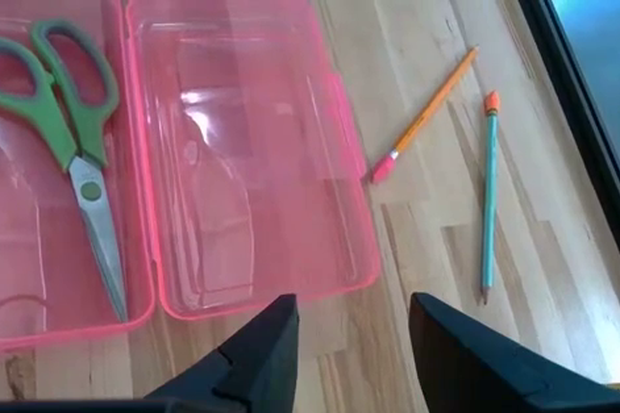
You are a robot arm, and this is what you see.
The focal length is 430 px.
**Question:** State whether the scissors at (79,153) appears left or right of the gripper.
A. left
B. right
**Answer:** A

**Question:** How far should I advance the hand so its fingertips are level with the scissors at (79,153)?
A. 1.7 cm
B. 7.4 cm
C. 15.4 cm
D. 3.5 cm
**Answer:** C

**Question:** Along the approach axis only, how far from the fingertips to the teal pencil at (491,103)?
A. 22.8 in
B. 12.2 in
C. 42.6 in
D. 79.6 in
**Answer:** B

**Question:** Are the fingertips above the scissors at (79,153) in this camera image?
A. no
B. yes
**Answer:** A

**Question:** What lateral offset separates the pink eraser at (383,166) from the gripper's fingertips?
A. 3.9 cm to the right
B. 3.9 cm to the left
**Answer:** A

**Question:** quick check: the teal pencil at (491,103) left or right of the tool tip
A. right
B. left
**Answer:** A

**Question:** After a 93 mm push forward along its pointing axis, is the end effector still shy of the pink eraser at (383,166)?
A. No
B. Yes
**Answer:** B

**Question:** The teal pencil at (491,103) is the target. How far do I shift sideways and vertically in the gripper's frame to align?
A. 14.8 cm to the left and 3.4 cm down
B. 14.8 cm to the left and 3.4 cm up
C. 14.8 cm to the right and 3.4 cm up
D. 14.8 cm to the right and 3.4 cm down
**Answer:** C

